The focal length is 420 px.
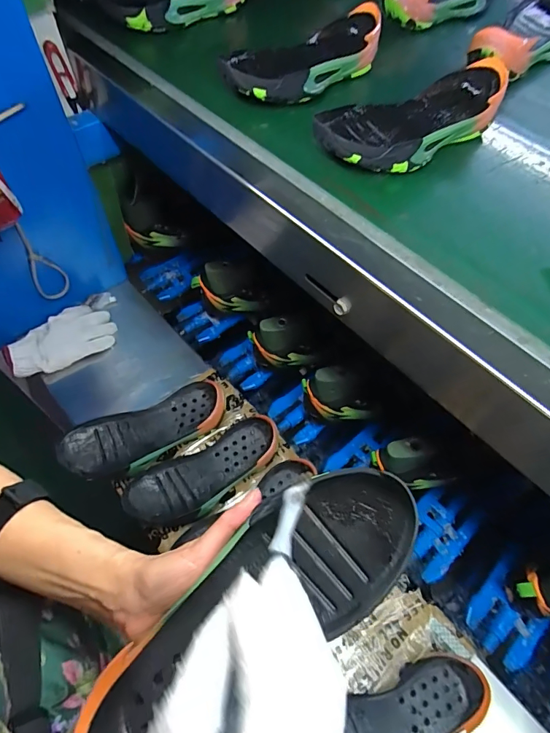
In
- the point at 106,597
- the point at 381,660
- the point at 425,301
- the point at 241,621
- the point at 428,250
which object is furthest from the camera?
the point at 381,660

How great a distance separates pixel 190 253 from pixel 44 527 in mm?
693

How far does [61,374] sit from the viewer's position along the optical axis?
745 millimetres

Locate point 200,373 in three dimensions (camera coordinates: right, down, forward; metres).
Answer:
(-0.131, 0.012, 0.748)

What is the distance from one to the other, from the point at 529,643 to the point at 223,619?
594mm

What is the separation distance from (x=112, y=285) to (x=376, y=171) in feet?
1.94

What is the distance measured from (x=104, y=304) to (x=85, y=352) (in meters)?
0.12

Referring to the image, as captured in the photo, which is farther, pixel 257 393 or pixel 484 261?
pixel 257 393

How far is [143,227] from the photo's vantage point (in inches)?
34.44

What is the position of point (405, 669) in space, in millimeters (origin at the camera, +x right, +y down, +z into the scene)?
(164, 380, 529)

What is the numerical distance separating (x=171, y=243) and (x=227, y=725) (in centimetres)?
86.9

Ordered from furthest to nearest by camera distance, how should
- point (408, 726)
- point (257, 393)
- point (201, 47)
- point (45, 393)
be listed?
point (257, 393), point (45, 393), point (201, 47), point (408, 726)

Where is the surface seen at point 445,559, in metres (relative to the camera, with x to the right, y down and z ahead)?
(0.254, 0.288, 0.631)

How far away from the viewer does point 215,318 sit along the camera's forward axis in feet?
2.75

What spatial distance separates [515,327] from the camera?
1.146 ft

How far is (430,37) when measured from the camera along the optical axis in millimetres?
641

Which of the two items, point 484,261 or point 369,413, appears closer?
point 484,261

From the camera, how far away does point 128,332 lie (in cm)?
80.3

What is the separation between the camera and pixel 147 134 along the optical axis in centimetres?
58.1

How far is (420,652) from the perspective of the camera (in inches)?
21.21

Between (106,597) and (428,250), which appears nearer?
(106,597)

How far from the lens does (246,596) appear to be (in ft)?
0.68

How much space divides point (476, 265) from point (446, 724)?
1.688 feet
